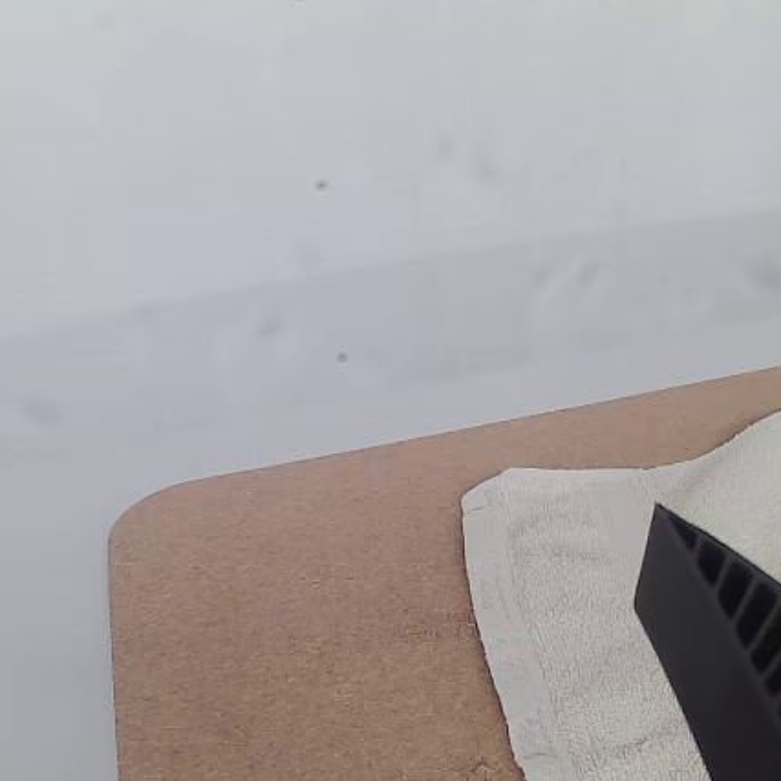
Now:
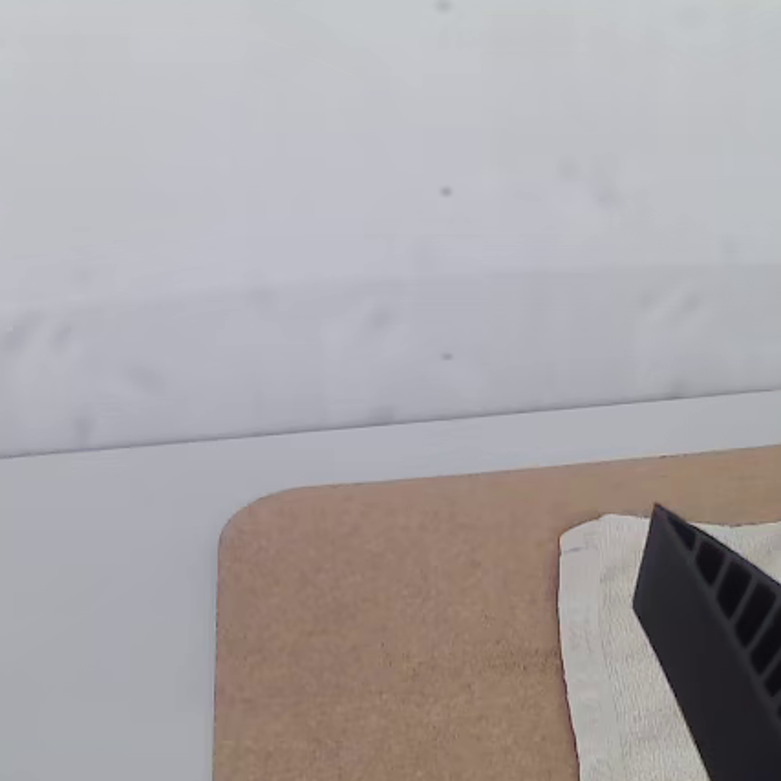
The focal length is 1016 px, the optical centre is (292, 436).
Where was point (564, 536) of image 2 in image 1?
[465, 498]
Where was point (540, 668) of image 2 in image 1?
[454, 633]
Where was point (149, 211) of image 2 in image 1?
[23, 236]
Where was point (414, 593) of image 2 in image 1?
[312, 572]
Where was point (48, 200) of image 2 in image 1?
out of view
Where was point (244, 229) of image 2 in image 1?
[120, 244]
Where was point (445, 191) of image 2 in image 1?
[318, 182]
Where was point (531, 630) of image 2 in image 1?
[440, 595]
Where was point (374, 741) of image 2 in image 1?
[283, 726]
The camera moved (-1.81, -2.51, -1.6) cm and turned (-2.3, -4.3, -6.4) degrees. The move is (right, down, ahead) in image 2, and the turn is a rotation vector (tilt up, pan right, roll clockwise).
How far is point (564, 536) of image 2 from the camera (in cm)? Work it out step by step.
Match in image 1: (465, 498)
Lens distortion: too large to triangulate
Depth by eye ≈ 43.0 cm
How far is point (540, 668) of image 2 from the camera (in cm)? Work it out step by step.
Match in image 1: (454, 633)
Lens distortion: too large to triangulate
Depth by eye ≈ 38.0 cm
